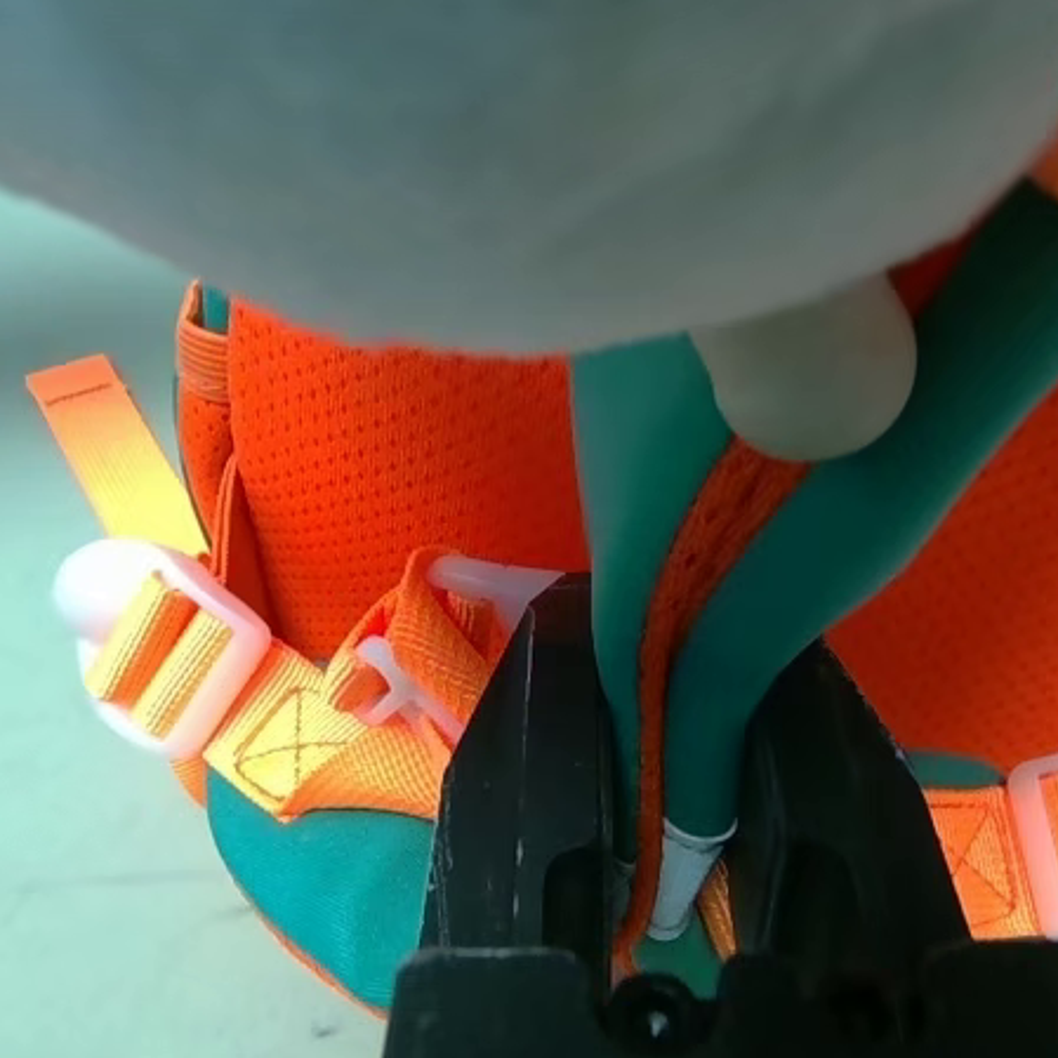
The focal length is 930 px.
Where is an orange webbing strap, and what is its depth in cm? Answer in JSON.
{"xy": [114, 458], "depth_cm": 28.6}
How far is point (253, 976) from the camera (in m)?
0.191
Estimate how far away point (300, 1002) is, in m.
0.189
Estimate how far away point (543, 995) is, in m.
0.062
